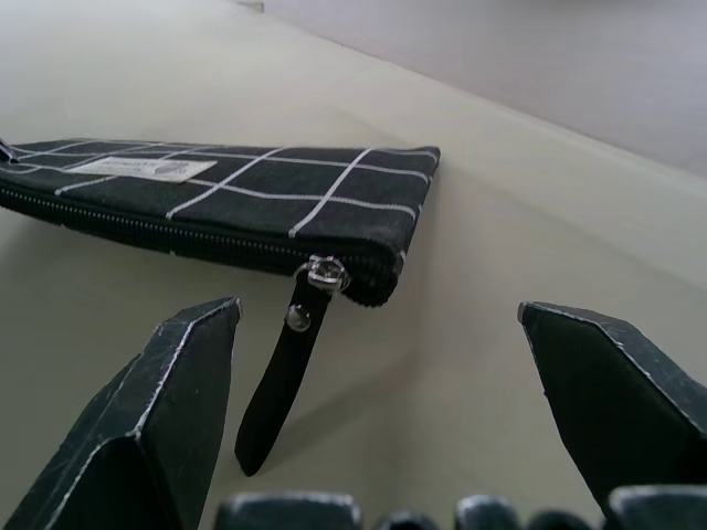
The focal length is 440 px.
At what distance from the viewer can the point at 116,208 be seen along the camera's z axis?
0.447 feet

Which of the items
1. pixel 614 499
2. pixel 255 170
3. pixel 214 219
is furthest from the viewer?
pixel 255 170

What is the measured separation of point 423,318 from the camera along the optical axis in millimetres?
156

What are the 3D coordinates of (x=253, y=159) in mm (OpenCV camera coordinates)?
(-38, -42, 175)

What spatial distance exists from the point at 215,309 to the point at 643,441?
77mm

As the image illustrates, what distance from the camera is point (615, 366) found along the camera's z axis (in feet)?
0.23

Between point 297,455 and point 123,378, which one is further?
point 297,455

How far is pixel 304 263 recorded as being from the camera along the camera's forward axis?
0.11 m

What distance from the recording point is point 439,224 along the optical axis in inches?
7.31

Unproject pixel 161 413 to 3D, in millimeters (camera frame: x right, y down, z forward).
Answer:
(-26, 21, 60)

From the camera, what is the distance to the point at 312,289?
10.9 cm

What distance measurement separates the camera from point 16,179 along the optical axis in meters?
0.15

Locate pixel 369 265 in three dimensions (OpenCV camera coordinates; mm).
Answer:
(5, 0, 104)

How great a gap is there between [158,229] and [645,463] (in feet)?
0.41

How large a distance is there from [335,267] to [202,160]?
9.8cm

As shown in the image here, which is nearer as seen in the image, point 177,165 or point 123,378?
point 123,378

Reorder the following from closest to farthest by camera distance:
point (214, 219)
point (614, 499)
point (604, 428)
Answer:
point (614, 499), point (604, 428), point (214, 219)

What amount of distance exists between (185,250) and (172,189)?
0.04m

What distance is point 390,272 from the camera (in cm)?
10.3

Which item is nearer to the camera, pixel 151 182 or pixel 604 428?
pixel 604 428

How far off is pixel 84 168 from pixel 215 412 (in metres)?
0.13

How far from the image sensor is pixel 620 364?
6.8 cm

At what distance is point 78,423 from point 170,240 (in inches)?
2.90
